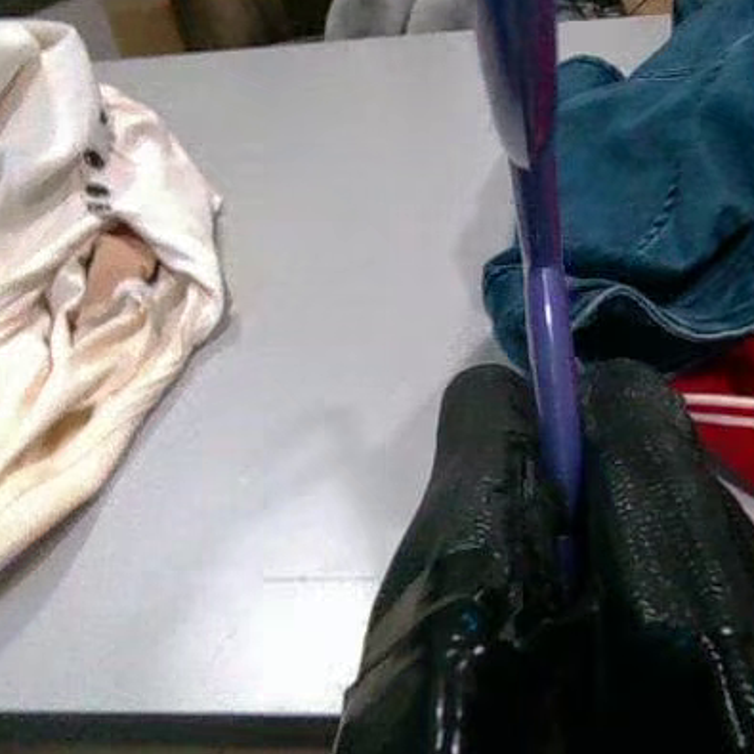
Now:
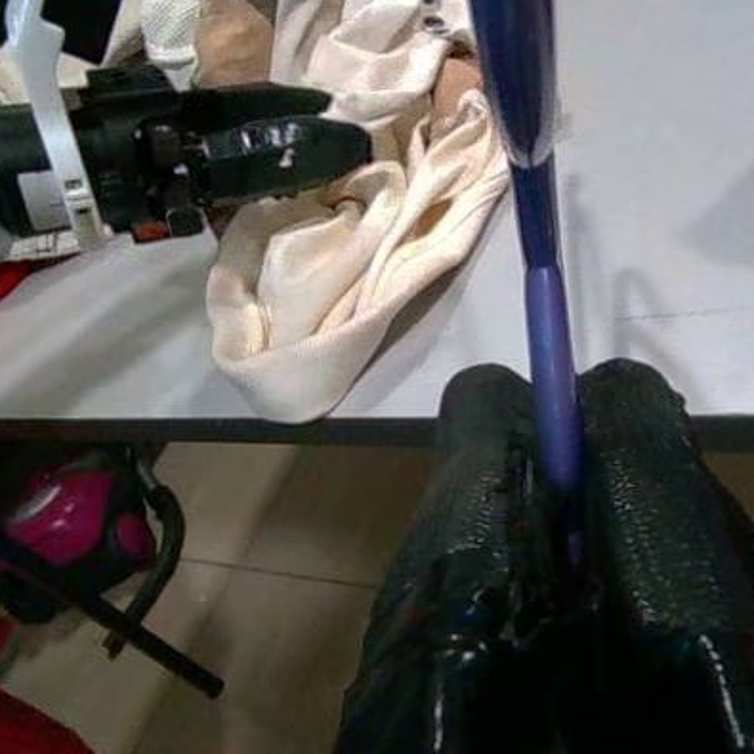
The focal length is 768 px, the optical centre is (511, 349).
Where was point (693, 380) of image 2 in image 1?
[342, 659]
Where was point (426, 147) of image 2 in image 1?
[72, 337]
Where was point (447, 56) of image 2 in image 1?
[105, 233]
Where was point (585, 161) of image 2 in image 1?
[255, 372]
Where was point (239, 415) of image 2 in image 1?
out of view
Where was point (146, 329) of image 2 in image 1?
out of view
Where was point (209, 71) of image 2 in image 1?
out of view
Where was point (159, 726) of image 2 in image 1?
out of view
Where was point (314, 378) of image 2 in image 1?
out of view
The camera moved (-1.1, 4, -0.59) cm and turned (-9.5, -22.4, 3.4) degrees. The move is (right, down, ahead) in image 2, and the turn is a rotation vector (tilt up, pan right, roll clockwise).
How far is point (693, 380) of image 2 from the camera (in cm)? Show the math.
Same point in image 1: (342, 659)
Lens distortion: small
Corrected for the turn = (342, 659) rotated by (9.5, 22.4, -3.4) degrees = (662, 517)
Shift in y = 517 - 380 = 137 px
Pixels from centre = 517 - 349 = 168 px
Depth = (focal length * move down - pixels from centre * move ahead) / shift = (768 * 4 - 168 * (-0.59)) / 137 = (3072 - (-99.12)) / 137 = 3171.12 / 137 = 23.1 cm
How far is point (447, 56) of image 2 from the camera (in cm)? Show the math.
Same point in image 1: (105, 233)
Lens distortion: small
Corrected for the turn = (105, 233) rotated by (9.5, 22.4, -3.4) degrees = (421, 133)
Shift in y = 133 - 56 = 77 px
Pixels from centre = 133 - 349 = -216 px
Depth = (focal length * move down - pixels from centre * move ahead) / shift = (768 * 4 - (-216) * (-0.59)) / 77 = (3072 - 127.44) / 77 = 2944.56 / 77 = 38.2 cm
